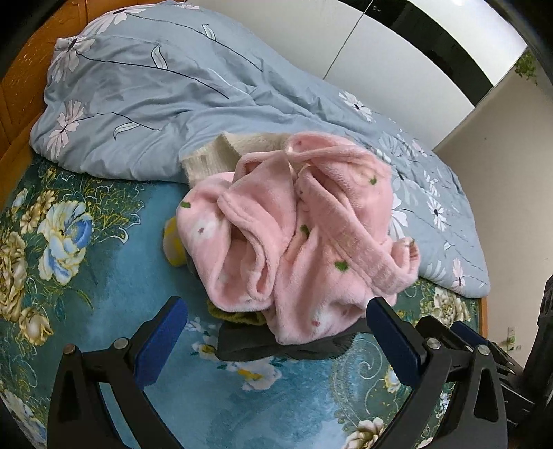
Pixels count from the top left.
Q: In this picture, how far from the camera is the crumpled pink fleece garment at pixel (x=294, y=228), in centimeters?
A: 25.2 cm.
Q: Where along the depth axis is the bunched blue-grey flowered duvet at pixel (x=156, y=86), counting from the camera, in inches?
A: 15.1 in.
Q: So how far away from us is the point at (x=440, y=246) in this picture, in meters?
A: 0.581 m.
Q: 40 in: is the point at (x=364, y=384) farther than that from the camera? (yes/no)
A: No.
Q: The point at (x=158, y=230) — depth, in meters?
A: 0.400 m.
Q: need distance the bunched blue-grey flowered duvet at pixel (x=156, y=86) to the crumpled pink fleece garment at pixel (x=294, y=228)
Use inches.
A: 20.0 in.
